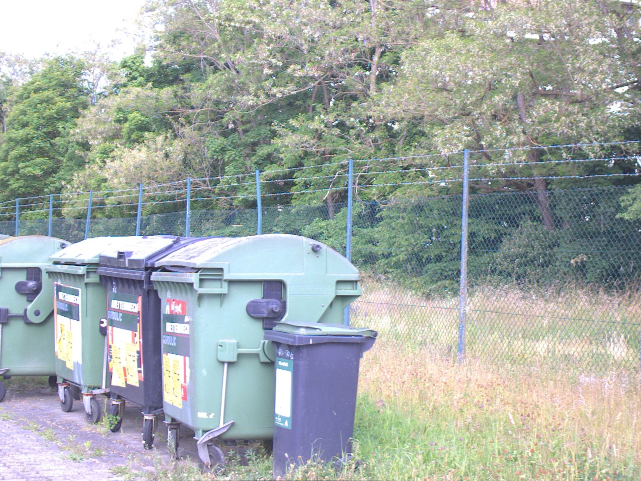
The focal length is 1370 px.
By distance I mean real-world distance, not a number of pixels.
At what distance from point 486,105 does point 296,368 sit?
2614 cm

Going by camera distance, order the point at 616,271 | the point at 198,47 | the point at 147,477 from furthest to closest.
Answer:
1. the point at 198,47
2. the point at 616,271
3. the point at 147,477

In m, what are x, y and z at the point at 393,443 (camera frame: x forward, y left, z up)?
(8.79, -0.47, -1.29)

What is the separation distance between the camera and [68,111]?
235 feet

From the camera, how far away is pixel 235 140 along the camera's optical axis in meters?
49.4

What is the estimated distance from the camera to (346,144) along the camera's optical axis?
154 feet

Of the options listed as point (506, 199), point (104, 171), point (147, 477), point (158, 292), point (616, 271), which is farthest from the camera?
point (104, 171)

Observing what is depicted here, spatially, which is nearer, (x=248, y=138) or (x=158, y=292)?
(x=158, y=292)

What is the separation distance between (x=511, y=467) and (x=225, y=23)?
1648 inches

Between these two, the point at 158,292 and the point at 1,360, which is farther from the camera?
the point at 1,360

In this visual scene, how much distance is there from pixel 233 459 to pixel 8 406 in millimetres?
4080

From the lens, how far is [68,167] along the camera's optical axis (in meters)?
74.2

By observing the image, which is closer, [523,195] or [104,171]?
[523,195]

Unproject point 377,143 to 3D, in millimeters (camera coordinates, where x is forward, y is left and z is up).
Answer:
(49797, -2088, 3480)

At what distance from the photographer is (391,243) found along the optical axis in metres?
41.7

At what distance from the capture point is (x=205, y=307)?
316 inches

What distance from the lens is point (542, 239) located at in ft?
120

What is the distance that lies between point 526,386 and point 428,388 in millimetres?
1655

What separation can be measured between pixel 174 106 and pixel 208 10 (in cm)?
452

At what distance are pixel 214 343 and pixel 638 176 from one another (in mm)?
25812

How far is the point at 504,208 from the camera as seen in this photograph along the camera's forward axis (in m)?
39.8

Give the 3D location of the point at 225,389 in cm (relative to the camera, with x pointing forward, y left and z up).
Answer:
(800, 55, -86)

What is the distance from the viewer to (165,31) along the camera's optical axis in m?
50.5
